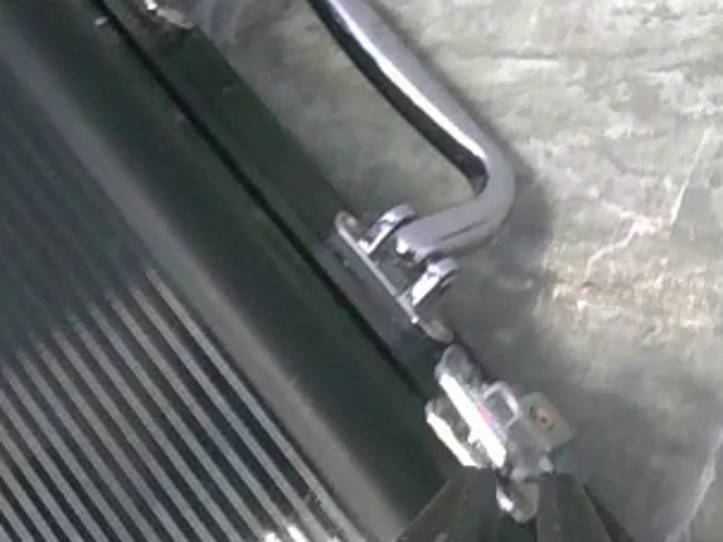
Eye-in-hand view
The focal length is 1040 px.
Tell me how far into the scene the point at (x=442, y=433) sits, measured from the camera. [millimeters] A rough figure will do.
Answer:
It's roughly 186 mm from the lens.
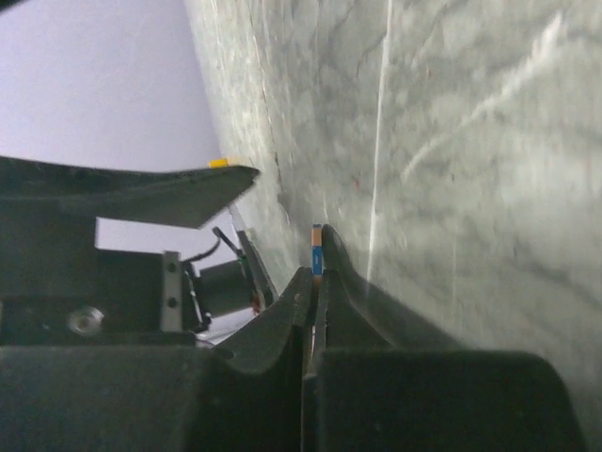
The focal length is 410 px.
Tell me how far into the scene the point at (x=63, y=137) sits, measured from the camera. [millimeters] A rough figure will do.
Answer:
It's roughly 676 mm from the lens.
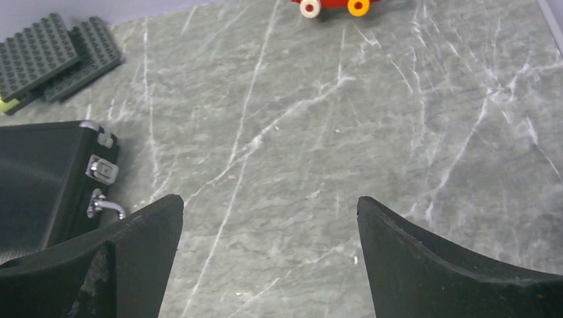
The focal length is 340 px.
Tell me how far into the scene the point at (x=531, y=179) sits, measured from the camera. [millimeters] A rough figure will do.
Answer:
It's roughly 345 mm from the lens.
